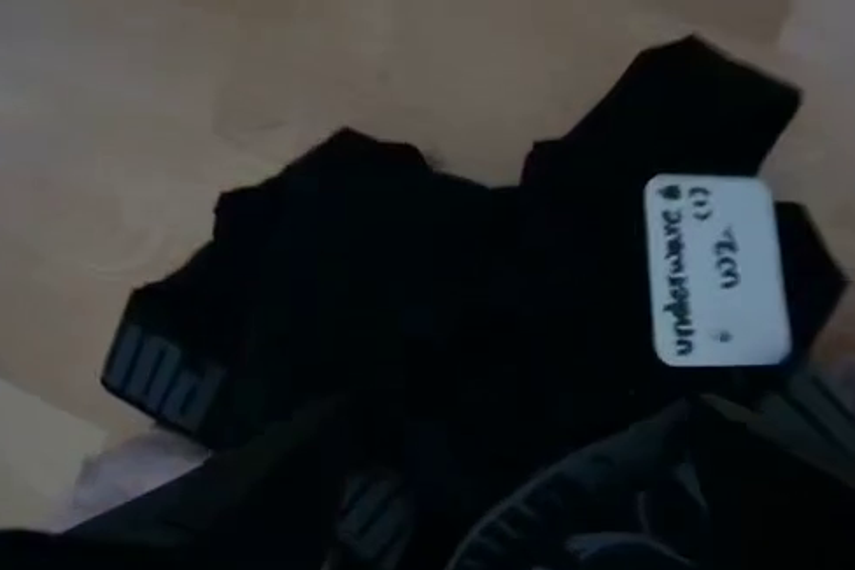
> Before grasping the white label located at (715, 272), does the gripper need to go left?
no
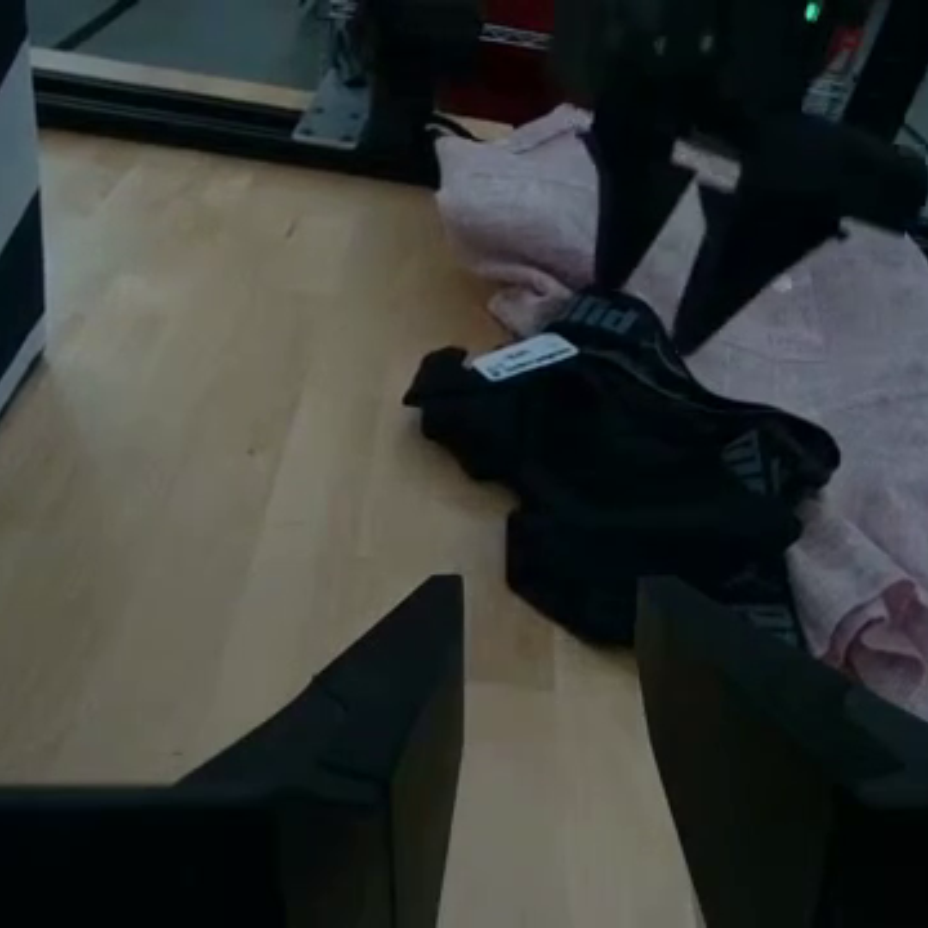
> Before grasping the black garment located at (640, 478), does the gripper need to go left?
no
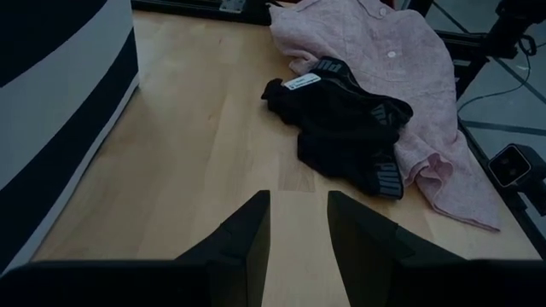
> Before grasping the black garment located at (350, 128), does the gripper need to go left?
no
